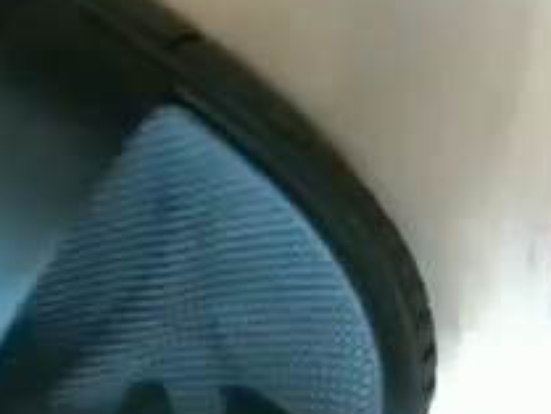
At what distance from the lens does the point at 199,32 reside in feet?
0.457

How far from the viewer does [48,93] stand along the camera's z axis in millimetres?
120

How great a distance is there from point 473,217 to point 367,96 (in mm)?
24

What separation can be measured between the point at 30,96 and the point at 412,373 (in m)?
0.071

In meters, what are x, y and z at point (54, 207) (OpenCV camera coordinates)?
(-0.031, 0.000, 0.118)

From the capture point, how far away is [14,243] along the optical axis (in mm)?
119

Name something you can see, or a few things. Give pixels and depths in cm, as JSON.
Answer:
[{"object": "black slide", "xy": [67, 299], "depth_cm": 13.8}]

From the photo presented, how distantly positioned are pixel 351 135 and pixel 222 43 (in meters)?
0.025

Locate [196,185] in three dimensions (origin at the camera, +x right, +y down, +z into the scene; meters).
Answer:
(-0.012, -0.003, 0.129)

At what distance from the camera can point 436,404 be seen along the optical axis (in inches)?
5.74

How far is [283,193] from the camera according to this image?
126 mm

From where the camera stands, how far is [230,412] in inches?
3.72

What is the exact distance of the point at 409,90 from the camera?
13.1 centimetres

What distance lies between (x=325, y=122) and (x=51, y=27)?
0.044 metres

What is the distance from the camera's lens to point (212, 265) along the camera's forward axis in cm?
13.2
